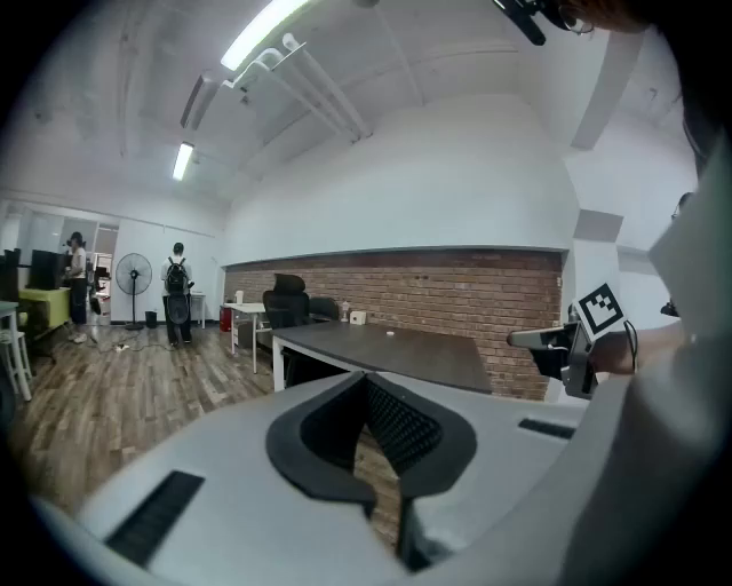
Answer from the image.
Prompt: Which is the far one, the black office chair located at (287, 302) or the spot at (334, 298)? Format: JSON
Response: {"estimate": "spot at (334, 298)"}

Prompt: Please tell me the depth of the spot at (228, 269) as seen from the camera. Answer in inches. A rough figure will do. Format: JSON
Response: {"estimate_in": 138}

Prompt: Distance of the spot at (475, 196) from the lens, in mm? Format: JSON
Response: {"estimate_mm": 1085}

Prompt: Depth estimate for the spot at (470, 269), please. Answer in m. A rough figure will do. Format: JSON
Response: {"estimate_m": 1.21}

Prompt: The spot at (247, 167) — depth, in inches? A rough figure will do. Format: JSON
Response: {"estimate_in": 96}

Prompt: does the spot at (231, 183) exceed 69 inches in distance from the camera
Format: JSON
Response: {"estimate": true}

